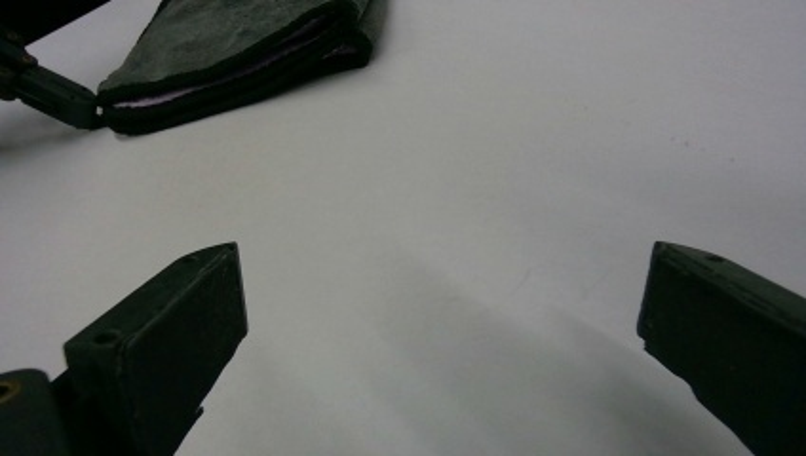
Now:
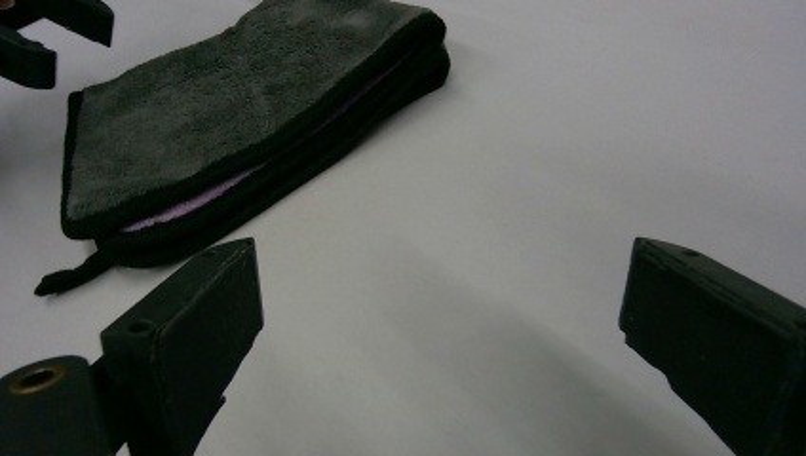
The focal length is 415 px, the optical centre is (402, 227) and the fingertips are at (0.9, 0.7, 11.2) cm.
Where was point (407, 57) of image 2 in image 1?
[323, 34]
